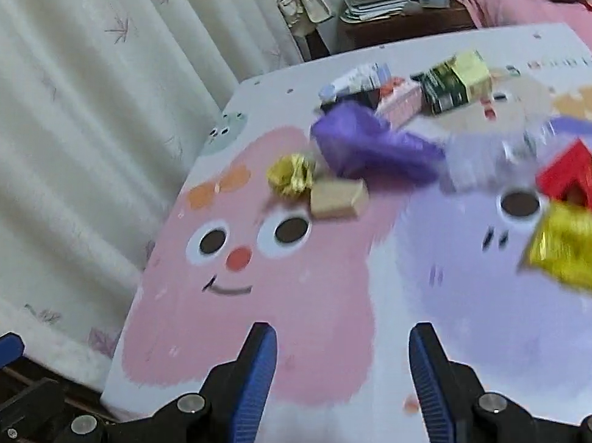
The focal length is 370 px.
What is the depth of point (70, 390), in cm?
37.4
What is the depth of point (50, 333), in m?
0.335
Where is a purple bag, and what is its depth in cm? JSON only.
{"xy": [371, 143], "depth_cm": 36.0}
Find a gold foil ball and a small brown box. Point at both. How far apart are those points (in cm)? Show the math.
Gold foil ball: at (292, 174), depth ≈ 41.3 cm
Small brown box: at (338, 198), depth ≈ 38.9 cm
Offset across the image ≈ 5.9 cm
Depth offset = 41.3 − 38.9 = 2.4 cm
Distance = √(offset across the image² + depth offset²) = √(5.9² + 2.4²) = 6.4 cm
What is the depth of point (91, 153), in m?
0.462
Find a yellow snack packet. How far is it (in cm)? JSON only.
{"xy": [584, 253], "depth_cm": 26.2}
